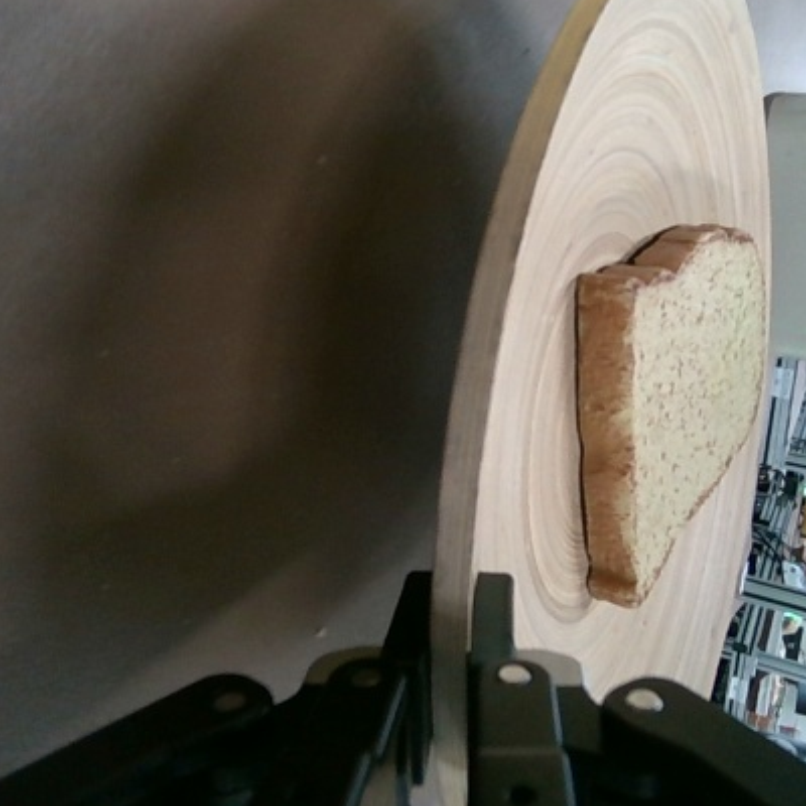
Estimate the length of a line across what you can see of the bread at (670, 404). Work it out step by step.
Actual size ~ 10.0 cm
Endpoints: (670, 228), (670, 555)
Size in the image = 555 - 228 = 327 px
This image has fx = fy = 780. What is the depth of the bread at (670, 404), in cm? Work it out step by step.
Distance = focal length * actual size / size in the image = 780 * 10.0 / 327 = 23.9 cm
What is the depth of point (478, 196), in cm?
26.2
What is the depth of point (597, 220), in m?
0.201
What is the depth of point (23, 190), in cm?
12.2
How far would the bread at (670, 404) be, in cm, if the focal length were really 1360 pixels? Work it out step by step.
Distance = focal length * actual size / size in the image = 1360 * 10.0 / 327 = 41.6 cm
